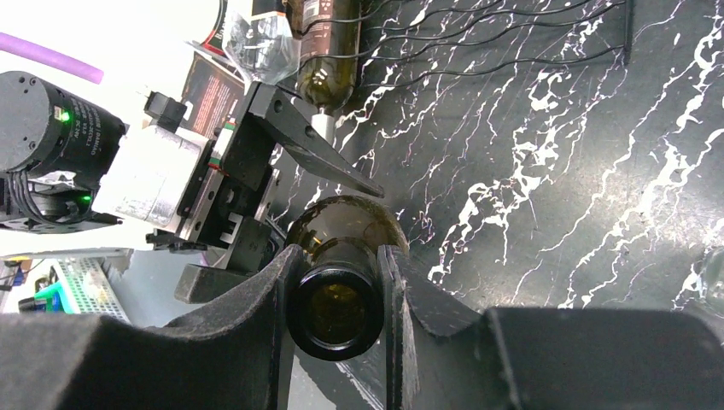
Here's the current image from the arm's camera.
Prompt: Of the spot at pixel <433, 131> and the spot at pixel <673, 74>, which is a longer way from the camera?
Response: spot at pixel <433, 131>

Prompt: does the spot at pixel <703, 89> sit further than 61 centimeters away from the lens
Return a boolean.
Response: False

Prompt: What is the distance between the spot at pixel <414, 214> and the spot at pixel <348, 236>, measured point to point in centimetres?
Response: 27.7

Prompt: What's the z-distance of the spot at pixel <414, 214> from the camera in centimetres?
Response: 44.9

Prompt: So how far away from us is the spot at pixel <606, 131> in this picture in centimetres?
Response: 34.8

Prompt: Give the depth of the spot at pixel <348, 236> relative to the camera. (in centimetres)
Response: 18.1

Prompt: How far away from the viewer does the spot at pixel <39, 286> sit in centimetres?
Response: 81.3

